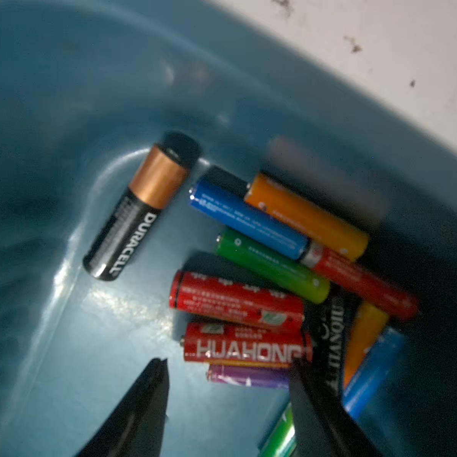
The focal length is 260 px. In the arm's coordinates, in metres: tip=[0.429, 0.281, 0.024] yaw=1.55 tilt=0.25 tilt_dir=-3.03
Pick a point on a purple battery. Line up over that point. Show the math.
Purple battery: pixel (248, 376)
Going straight down, the gripper lands at: (222, 368)
Offset right in the image ~ 0.010 m
Offset up in the image ~ -0.003 m
Image right, in the arm's axes = (cos(yaw), sin(yaw)) = (cos(1.55), sin(1.55)) = (0.021, 1.000)
Image up, in the arm's axes = (-sin(yaw), cos(yaw)) = (-1.000, 0.021)
Move = offset right * image right + offset up * image up = 0.010 * (0.021, 1.000) + (-0.003) * (-1.000, 0.021) = (0.003, 0.010) m
New position = tip + move = (0.429, 0.281) + (0.003, 0.010) = (0.432, 0.291) m
Distance to move = sqrt(0.003**2 + 0.010**2) = 0.010 m
Already lined up (within 0.02 m)? 0.010 < 0.02, so yes
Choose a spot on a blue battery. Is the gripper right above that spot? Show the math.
Blue battery: pixel (217, 202)
Going straight down, the gripper lands at: (222, 368)
Offset right in the image ~ -0.002 m
Offset up in the image ~ 0.059 m
Image right, in the arm's axes = (cos(yaw), sin(yaw)) = (cos(1.55), sin(1.55)) = (0.021, 1.000)
Image up, in the arm's axes = (-sin(yaw), cos(yaw)) = (-1.000, 0.021)
Move = offset right * image right + offset up * image up = -0.002 * (0.021, 1.000) + 0.059 * (-1.000, 0.021) = (-0.059, -0.001) m
New position = tip + move = (0.429, 0.281) + (-0.059, -0.001) = (0.370, 0.280) m
Distance to move = sqrt((-0.059)**2 + (-0.001)**2) = 0.059 m
Lined up (within 0.02 m)? 0.059 >= 0.02, so no
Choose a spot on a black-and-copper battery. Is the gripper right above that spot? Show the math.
Black-and-copper battery: pixel (161, 173)
Going straight down, the gripper lands at: (222, 368)
Offset right in the image ~ -0.019 m
Offset up in the image ~ 0.068 m
Image right, in the arm's axes = (cos(yaw), sin(yaw)) = (cos(1.55), sin(1.55)) = (0.021, 1.000)
Image up, in the arm's axes = (-sin(yaw), cos(yaw)) = (-1.000, 0.021)
Move = offset right * image right + offset up * image up = -0.019 * (0.021, 1.000) + 0.068 * (-1.000, 0.021) = (-0.068, -0.018) m
New position = tip + move = (0.429, 0.281) + (-0.068, -0.018) = (0.361, 0.263) m
Distance to move = sqrt((-0.068)**2 + (-0.018)**2) = 0.070 m
Lined up (within 0.02 m)? 0.070 >= 0.02, so no
